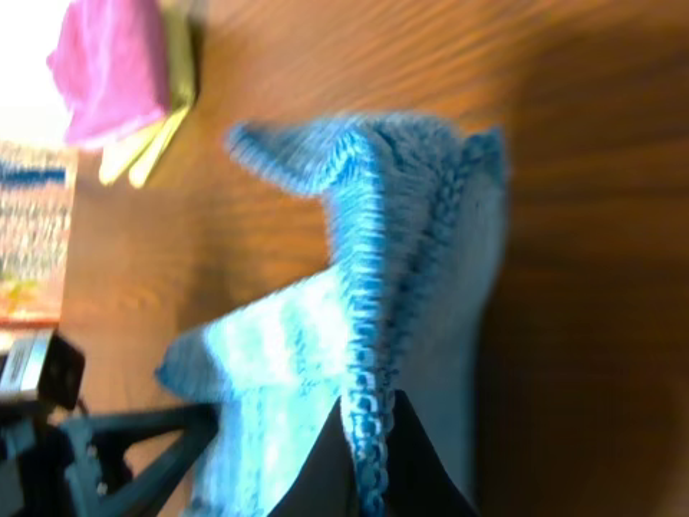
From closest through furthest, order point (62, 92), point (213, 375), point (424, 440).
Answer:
point (424, 440), point (213, 375), point (62, 92)

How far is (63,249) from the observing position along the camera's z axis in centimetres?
102.3

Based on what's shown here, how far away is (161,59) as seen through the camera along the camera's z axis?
0.375m

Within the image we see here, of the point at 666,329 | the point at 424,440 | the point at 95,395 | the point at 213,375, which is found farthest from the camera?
the point at 95,395

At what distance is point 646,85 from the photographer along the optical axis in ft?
0.389

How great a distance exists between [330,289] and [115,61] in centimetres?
29.8

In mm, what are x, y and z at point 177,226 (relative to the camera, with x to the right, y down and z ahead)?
(-137, -27, 389)

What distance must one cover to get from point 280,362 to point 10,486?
13.7cm

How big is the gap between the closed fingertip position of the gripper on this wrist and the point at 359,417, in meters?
0.023

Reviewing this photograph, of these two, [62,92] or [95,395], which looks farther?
[95,395]

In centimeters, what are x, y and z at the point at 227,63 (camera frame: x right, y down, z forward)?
(-8.6, -14.3, 34.4)

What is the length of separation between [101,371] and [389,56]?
495 mm

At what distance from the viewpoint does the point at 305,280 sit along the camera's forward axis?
0.731 feet

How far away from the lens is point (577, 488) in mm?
122

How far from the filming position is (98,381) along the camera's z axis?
537 millimetres

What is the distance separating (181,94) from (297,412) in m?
0.288

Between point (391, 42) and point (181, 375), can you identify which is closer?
point (391, 42)

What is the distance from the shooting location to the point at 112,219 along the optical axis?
0.569 metres

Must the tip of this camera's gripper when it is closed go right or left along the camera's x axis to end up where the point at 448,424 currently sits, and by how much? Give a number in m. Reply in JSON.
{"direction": "right", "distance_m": 0.029}

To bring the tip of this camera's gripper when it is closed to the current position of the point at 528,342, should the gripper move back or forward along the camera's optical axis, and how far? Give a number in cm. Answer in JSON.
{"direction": "forward", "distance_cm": 4.2}

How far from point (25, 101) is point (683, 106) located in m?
1.124

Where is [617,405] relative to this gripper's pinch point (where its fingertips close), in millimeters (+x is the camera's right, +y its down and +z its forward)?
(66, 3, 21)

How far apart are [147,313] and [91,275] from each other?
0.264 meters

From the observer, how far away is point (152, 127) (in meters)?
0.405

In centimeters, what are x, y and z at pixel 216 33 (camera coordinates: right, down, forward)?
(-10.1, -17.8, 37.0)

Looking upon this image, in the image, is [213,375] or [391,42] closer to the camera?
[391,42]

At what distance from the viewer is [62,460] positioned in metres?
0.244
